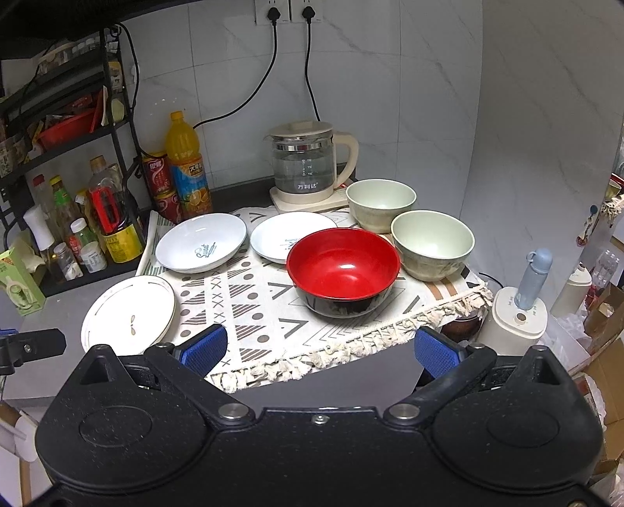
Q: Now determine: the spot at (153, 353) or the spot at (159, 237), which is farther from the camera? Reply in plain English.
A: The spot at (159, 237), it's more distant.
Q: Camera distance of the spot at (481, 117) (mm)? Reply in plain English.
A: 890 mm from the camera.
Q: The spot at (443, 225) closer than the spot at (232, 337)? (Y/N)
A: N.
